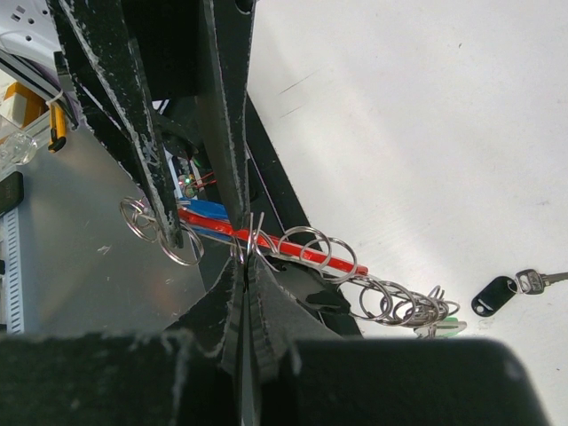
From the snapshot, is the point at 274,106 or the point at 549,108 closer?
the point at 549,108

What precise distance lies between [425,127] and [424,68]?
87mm

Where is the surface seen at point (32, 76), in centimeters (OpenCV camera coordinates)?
(-45.1, -24.5, 64.5)

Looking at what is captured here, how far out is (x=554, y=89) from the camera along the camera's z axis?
1.474 ft

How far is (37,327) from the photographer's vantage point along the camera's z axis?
584mm

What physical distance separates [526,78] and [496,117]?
0.188 feet

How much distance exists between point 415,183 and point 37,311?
609mm

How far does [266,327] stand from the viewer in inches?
3.09

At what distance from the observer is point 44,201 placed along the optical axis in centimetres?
67.7

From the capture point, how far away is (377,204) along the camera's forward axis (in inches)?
18.52

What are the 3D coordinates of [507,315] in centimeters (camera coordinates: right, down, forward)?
(21.7, 10.0, 39.1)

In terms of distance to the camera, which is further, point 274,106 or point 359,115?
point 274,106

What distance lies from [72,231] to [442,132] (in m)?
0.59

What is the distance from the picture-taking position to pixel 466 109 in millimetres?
475

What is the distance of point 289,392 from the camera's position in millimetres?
36

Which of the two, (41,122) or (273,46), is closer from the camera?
(273,46)

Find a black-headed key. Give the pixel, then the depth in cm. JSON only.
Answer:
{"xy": [517, 288], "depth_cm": 39.4}

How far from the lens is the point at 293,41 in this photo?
0.60m
